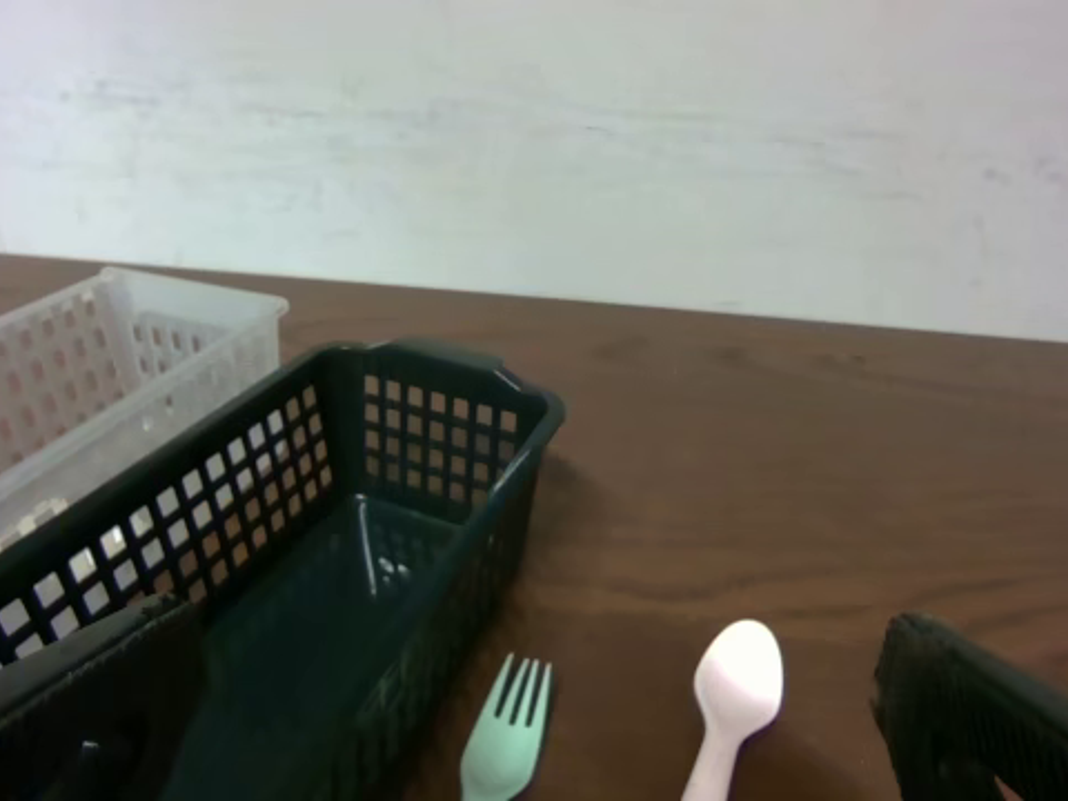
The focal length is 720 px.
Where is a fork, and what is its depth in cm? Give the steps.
Location: (503, 746)
Edge pixels: (477, 724), (542, 740)
Size in the image = √((542 - 477)² + (740 - 724)²) = 67 px
Physical size ≈ 2.5 cm
Depth = focal length × physical size / size in the image = 720 × 2.5 / 67 = 26.9 cm
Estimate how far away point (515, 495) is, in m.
0.275
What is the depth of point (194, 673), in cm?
9.8
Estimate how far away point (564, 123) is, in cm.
54.3
